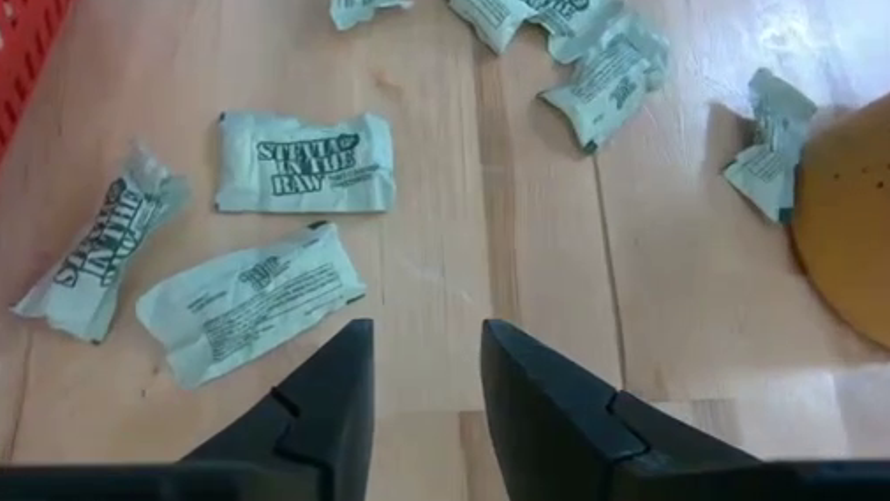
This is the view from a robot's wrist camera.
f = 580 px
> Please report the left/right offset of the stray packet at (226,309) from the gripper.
Left: 0.053 m.
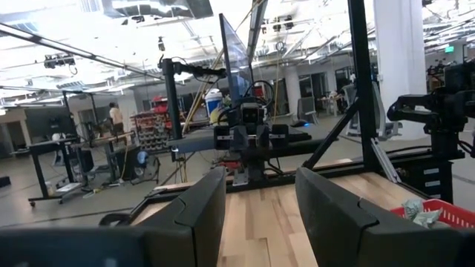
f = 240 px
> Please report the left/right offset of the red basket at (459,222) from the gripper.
Right: 0.285 m.
